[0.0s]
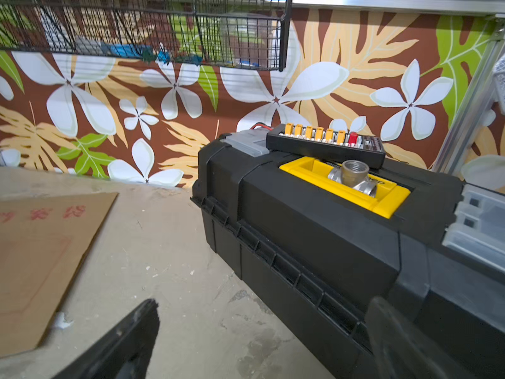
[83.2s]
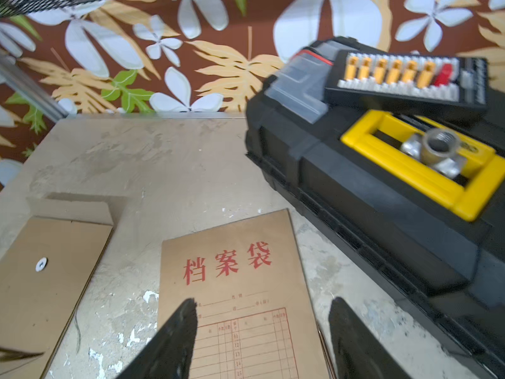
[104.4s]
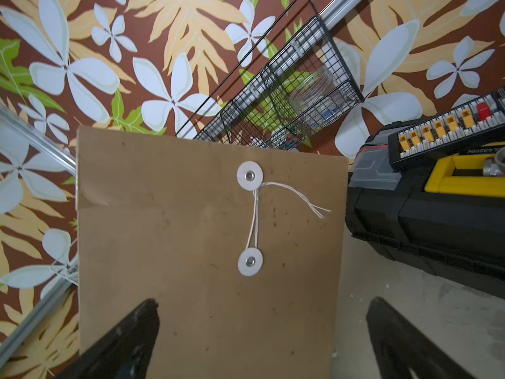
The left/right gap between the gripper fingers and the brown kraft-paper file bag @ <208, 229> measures 0.04 m to the left.
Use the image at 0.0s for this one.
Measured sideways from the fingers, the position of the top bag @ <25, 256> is 0.38 m to the left.
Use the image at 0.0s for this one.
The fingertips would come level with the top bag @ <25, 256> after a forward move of 0.19 m.
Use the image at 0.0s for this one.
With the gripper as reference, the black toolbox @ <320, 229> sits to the right.
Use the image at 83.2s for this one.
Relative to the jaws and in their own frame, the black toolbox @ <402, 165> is 0.13 m to the right, 0.02 m up and 0.12 m forward.
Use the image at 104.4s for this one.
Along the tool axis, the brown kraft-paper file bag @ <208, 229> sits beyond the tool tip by 0.07 m.
